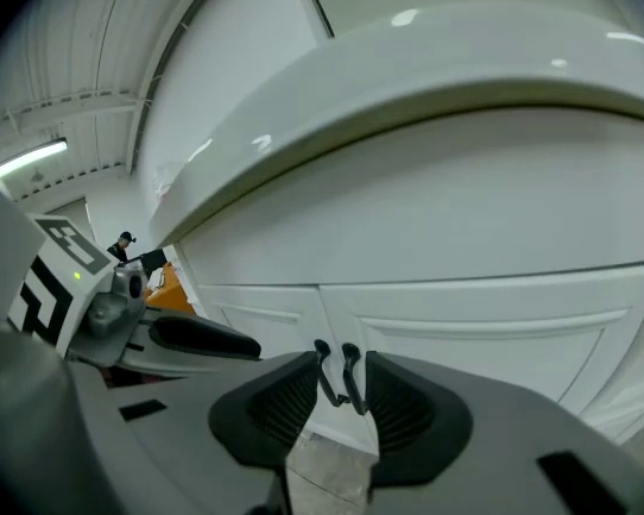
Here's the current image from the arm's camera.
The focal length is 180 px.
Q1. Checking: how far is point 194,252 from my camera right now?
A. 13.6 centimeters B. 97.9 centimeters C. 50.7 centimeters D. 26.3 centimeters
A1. D

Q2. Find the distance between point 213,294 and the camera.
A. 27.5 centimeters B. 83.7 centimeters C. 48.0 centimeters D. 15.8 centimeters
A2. A

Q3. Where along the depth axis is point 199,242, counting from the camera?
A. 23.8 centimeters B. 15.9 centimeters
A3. A

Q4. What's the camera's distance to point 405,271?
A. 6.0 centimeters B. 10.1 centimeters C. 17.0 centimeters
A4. B

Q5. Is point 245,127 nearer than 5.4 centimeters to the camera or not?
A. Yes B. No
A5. B

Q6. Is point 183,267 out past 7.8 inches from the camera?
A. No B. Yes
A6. B

